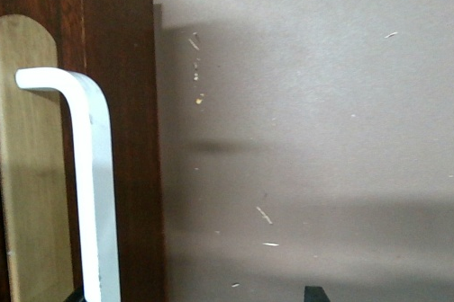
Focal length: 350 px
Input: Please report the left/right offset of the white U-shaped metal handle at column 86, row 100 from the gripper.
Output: That's 4.1 cm left.
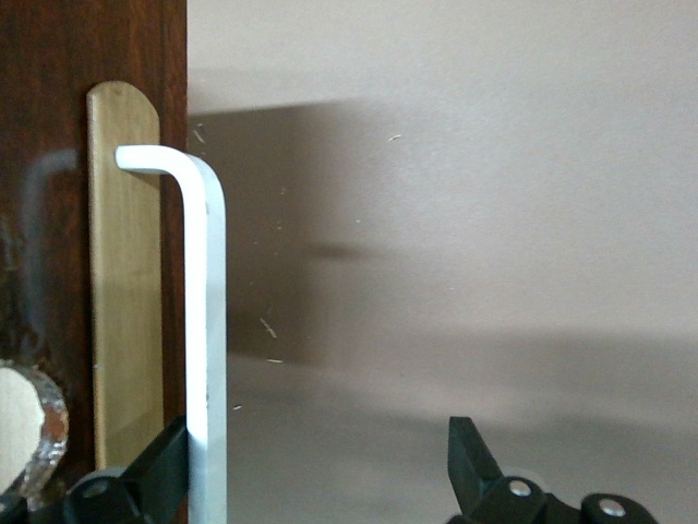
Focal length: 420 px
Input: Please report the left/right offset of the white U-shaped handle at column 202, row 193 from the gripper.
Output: That's 3.5 cm left.
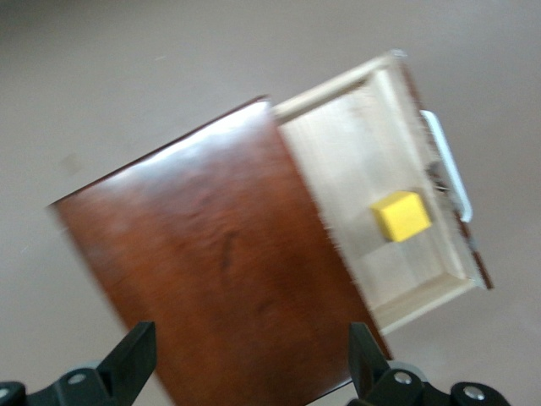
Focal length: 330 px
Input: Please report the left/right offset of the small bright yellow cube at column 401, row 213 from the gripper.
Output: That's 17.4 cm right.
